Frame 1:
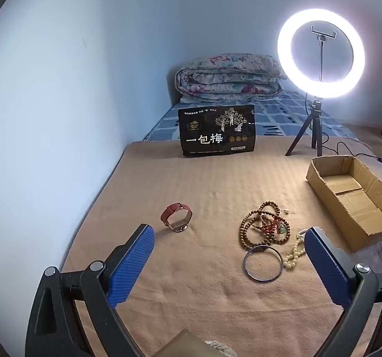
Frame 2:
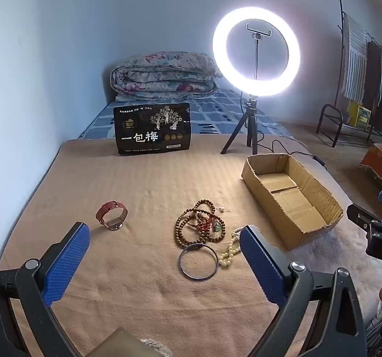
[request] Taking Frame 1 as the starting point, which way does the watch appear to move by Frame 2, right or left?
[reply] left
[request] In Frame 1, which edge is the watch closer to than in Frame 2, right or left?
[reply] right
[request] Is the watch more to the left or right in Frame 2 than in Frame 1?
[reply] left
